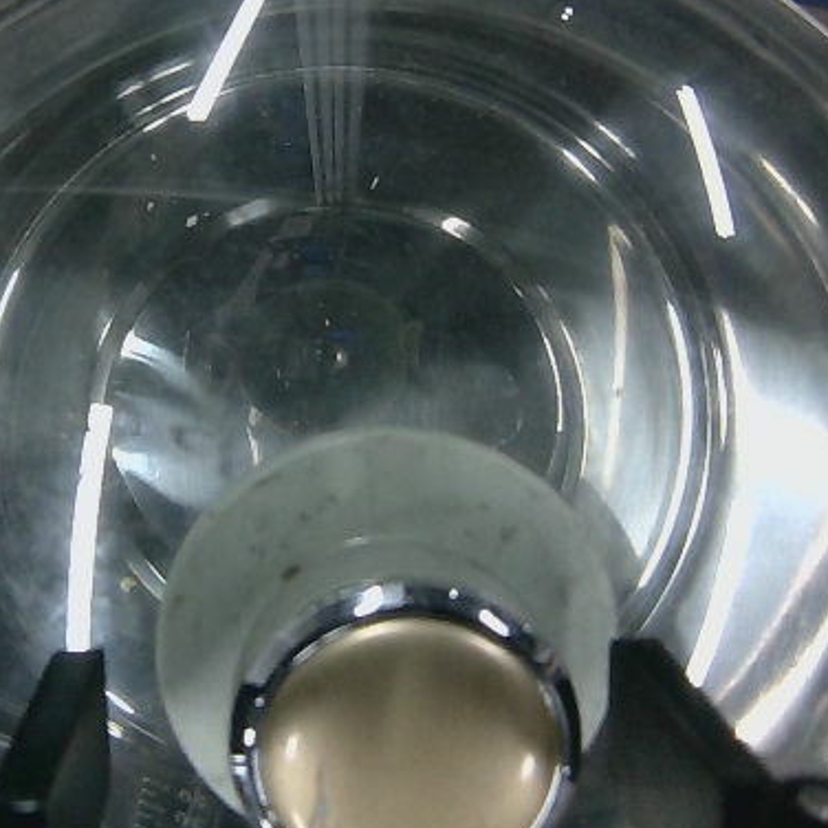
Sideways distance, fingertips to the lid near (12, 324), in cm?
left 7.7 centimeters
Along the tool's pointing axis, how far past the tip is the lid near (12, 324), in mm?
around 96 millimeters
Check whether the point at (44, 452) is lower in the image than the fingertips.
no
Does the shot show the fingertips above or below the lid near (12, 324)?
below
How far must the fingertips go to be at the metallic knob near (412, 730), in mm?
around 35 millimeters
